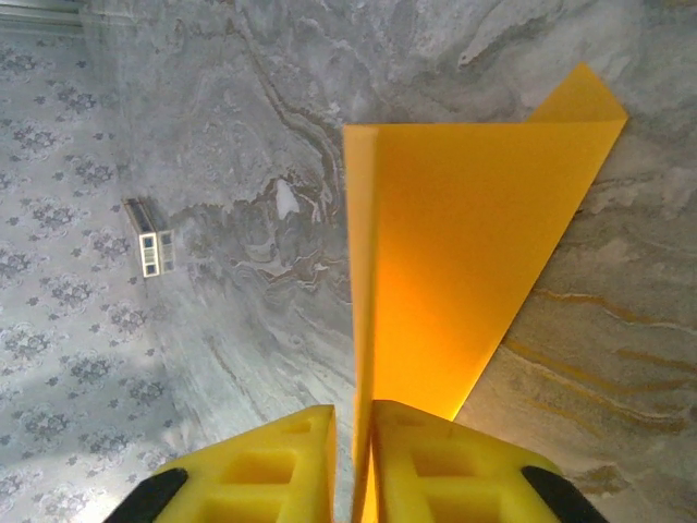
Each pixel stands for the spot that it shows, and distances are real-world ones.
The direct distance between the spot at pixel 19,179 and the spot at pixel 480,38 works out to 70 cm.
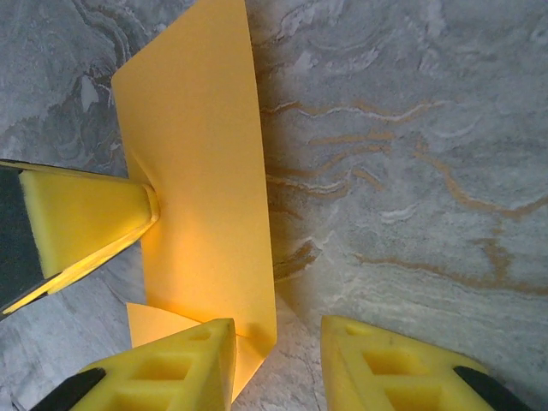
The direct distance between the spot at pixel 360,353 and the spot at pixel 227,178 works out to 6 cm.
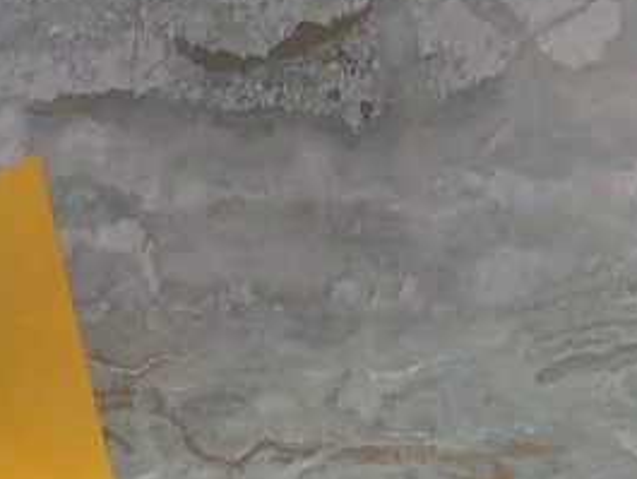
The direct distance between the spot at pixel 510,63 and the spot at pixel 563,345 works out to 4 cm.
